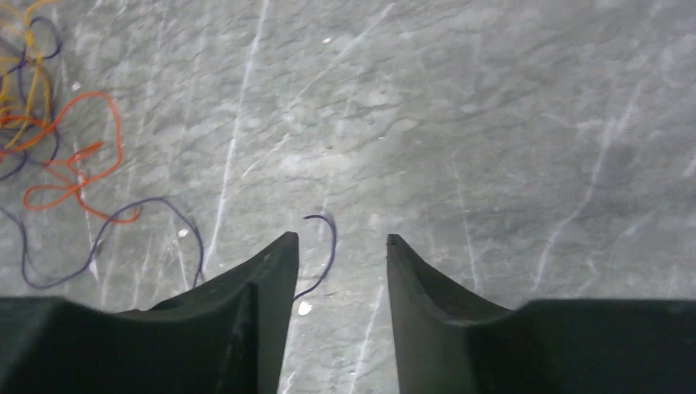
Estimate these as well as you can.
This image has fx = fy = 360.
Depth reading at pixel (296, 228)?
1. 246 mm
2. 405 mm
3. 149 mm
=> 1.
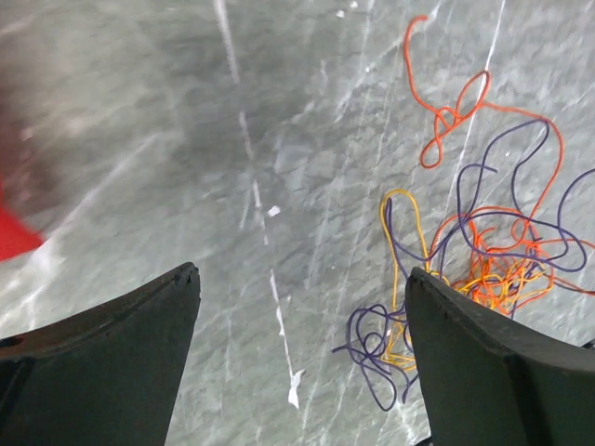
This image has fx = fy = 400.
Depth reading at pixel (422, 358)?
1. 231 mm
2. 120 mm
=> 2.
